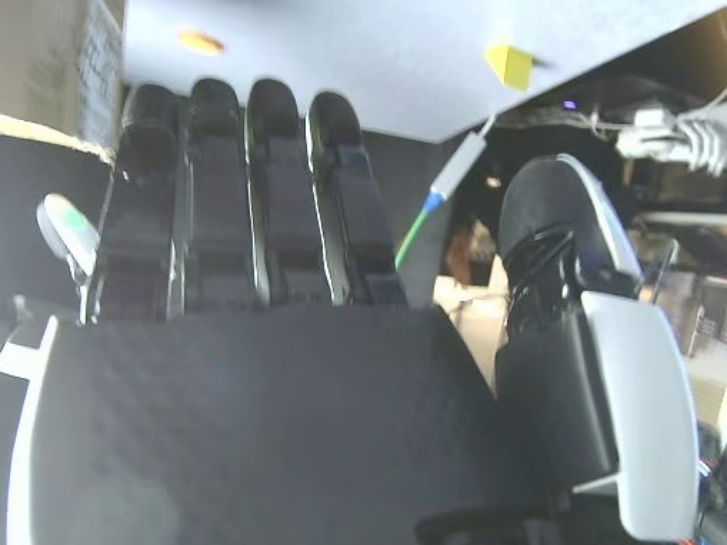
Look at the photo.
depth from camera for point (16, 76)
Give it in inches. 8.0
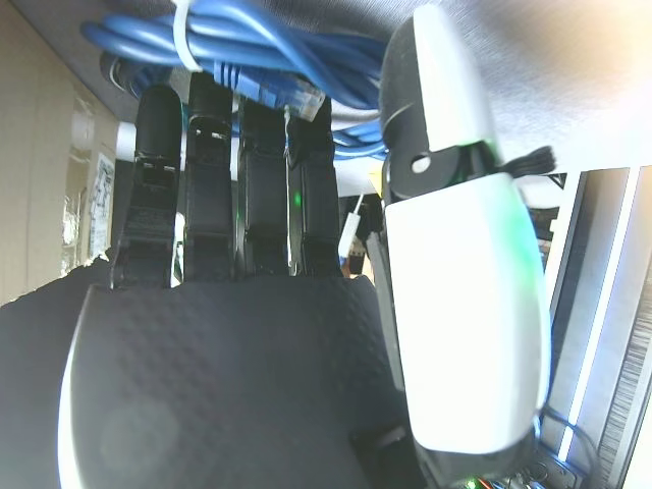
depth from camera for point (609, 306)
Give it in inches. 17.8
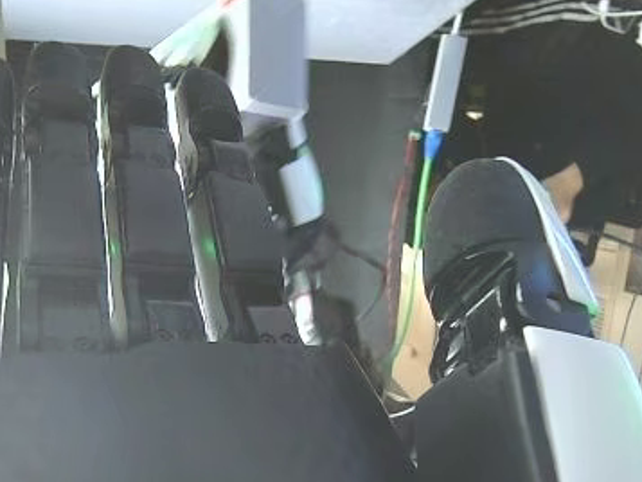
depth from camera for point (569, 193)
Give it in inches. 64.0
